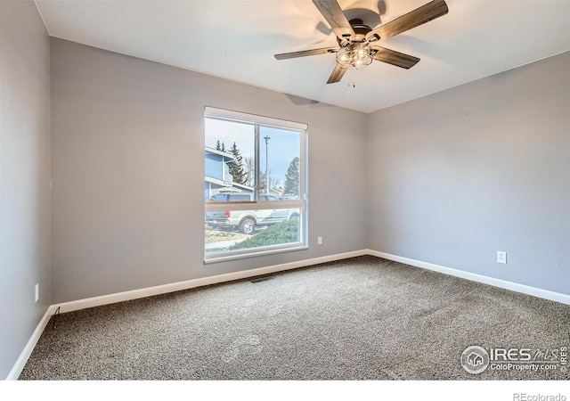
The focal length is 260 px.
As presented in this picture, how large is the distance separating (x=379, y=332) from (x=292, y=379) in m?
0.85

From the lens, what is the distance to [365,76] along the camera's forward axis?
9.98 feet

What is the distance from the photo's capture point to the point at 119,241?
2570 mm

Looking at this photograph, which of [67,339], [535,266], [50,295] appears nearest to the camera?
[67,339]

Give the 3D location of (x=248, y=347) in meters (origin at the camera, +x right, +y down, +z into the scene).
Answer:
(-0.26, 1.03, 1.82)

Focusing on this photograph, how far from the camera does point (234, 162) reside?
3328 millimetres

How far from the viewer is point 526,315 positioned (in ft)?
7.45

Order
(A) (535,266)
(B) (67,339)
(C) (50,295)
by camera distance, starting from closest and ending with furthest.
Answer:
1. (B) (67,339)
2. (C) (50,295)
3. (A) (535,266)

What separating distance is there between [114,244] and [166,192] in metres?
0.71

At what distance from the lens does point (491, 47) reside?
242 cm

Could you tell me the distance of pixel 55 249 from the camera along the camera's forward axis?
7.54 ft

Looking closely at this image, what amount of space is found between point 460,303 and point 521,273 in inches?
35.5

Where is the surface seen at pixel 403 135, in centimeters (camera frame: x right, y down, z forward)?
(180, -100, 394)

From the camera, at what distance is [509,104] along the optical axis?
2877mm

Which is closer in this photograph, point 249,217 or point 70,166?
point 70,166

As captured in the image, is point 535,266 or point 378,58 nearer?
point 378,58

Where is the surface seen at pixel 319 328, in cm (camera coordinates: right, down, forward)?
(27, 102, 207)

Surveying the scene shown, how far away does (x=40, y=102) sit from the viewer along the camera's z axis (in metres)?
2.03

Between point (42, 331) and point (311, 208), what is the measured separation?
3.07m

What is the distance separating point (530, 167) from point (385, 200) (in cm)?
179

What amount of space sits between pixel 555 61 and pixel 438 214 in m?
1.93

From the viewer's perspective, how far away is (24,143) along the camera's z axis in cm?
170

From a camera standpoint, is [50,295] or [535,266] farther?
[535,266]
